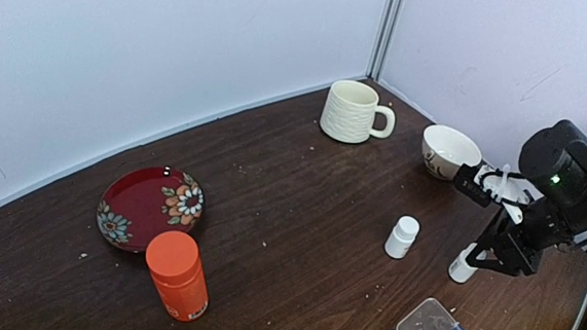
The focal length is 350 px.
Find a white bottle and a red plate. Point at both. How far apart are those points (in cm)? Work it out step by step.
White bottle: at (401, 239), depth ≈ 45.1 cm
Red plate: at (152, 202), depth ≈ 46.5 cm
Difference in the image plane ≈ 35.3 cm
Depth difference = 46.5 - 45.1 = 1.4 cm
Total distance = √(difference in the image plane² + depth difference²) = √(35.3² + 1.4²) = 35.3 cm
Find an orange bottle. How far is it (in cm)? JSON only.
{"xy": [173, 251], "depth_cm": 30.7}
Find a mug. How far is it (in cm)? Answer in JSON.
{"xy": [351, 109], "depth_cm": 58.7}
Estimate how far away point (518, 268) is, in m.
0.35
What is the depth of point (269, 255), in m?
0.45
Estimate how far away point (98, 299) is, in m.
0.36
